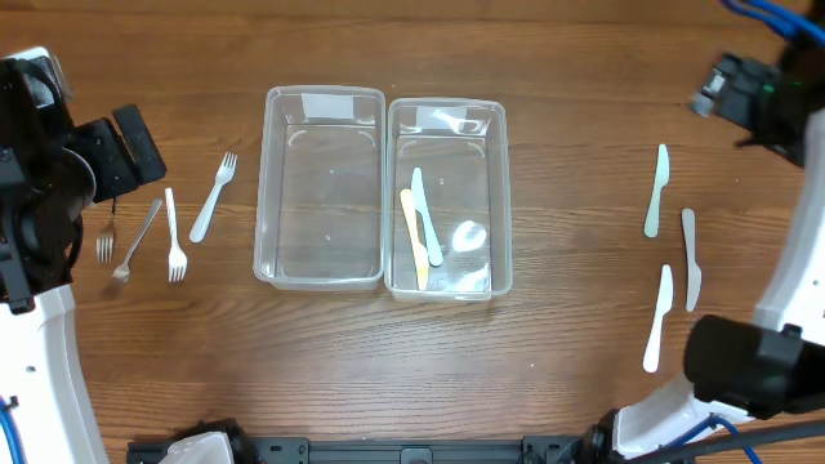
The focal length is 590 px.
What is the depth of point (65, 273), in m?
0.38
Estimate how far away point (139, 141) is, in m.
0.52
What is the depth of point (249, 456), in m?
0.72
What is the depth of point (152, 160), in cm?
53.0
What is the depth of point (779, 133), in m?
0.60
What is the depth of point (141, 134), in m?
0.52
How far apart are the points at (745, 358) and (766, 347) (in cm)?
1.7
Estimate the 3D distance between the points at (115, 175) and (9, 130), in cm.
12.6
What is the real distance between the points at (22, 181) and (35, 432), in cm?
15.7
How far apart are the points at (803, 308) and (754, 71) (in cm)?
29.4
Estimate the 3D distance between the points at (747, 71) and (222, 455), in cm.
69.6
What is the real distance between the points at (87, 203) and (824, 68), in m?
0.58
